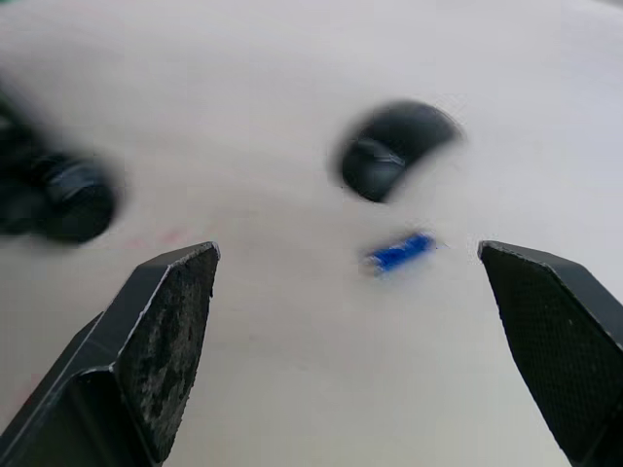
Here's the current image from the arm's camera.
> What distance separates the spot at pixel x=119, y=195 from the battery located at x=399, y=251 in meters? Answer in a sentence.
It comes to 0.178 metres.
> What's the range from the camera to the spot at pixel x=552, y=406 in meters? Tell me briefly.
Depth: 0.072 metres.
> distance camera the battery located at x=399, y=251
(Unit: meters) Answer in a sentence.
I'd say 0.231 metres.
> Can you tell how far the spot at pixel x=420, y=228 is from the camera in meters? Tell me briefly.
Depth: 0.246 metres.
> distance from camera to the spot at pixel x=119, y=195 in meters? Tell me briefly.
Maybe 0.237 metres.
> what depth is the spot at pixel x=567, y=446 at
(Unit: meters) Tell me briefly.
Somewhere near 0.069 metres.
